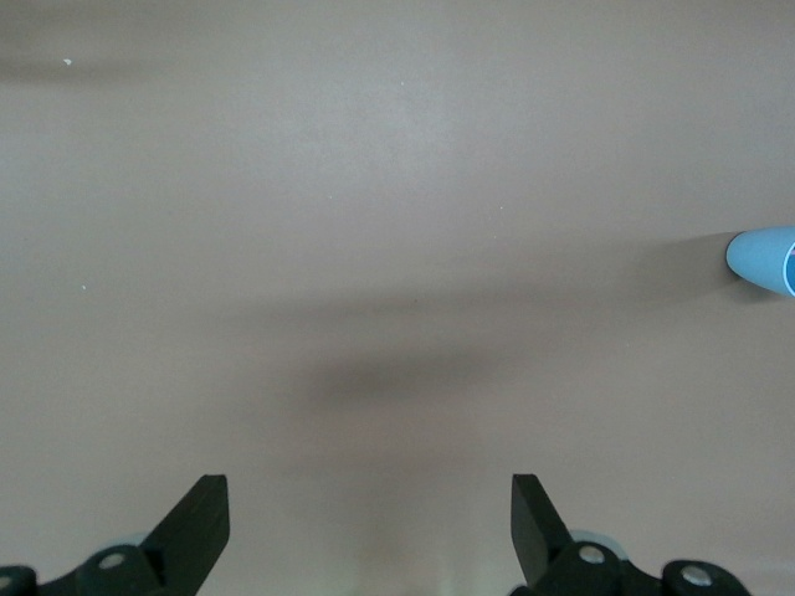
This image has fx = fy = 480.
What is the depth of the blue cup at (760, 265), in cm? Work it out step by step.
True span ≈ 6.2 cm
Edges: (760, 230), (760, 286)
Apparent span = 286 − 230 = 56 px
Distance from the camera = focal length × true span ÷ apparent span = 480 × 6.2 ÷ 56 = 53.1 cm
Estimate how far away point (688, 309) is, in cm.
58.9
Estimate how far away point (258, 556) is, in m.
0.67
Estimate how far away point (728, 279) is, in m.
0.58
